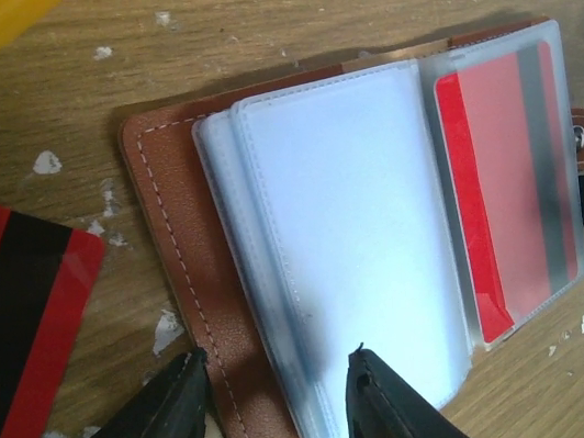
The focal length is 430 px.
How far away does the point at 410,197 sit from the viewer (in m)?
0.116

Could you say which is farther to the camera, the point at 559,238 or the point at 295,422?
the point at 559,238

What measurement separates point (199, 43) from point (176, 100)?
1.4 cm

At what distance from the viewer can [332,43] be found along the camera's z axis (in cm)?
11.4

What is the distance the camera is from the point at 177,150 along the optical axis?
0.295 ft

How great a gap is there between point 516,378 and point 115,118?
6.65 inches

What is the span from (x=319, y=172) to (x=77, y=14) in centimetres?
5.9

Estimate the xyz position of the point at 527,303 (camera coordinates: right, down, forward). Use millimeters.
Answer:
(79, 28, 147)

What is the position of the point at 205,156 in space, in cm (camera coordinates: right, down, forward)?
(-1.8, -1.3, 8.7)

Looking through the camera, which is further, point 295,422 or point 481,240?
point 481,240

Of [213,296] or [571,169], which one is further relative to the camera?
[571,169]

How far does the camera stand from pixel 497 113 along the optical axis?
13.3cm

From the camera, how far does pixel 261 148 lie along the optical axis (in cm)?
9.1

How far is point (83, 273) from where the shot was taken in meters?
0.083

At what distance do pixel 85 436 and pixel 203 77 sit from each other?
8.0cm

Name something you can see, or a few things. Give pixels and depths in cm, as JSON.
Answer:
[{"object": "red credit card", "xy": [515, 187], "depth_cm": 14.0}]

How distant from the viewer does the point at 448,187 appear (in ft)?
0.410

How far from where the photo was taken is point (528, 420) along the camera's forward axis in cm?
17.5
